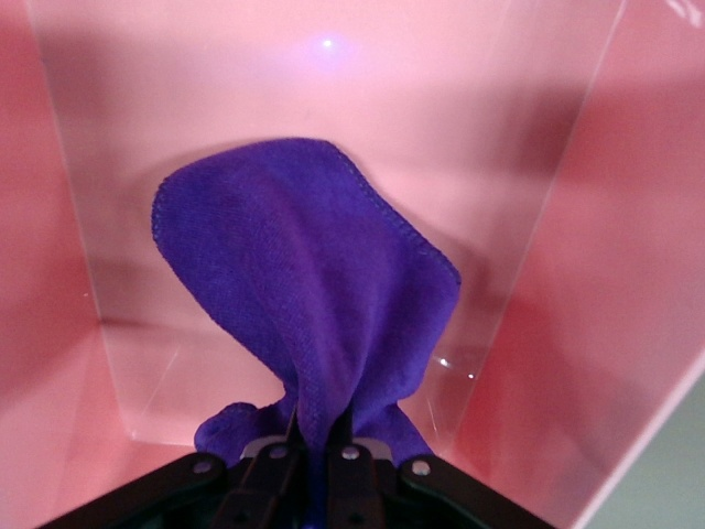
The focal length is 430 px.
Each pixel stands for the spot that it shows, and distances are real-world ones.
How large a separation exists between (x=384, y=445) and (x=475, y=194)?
0.12 metres

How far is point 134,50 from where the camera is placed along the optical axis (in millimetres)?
157

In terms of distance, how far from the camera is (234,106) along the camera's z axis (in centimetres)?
16.8

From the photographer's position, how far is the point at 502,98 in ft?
0.56

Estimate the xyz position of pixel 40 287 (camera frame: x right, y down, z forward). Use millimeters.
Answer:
(-132, 9, 177)

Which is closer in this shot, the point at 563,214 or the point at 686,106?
the point at 686,106

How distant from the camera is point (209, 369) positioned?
0.802ft

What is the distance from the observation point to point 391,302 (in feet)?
0.50

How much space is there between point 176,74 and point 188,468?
13.9 cm

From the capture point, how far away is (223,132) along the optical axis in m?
0.17

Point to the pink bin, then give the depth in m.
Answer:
(617,277), 0.145 m

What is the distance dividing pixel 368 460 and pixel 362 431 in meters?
0.02

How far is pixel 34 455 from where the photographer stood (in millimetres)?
186

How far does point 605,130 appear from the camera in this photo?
6.17 inches

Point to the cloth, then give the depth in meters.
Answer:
(308, 288), 0.131 meters

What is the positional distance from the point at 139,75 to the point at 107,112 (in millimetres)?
21

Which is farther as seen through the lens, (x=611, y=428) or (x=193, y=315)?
(x=193, y=315)

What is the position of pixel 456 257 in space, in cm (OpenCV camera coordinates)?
(4.9, -0.4, 20.7)
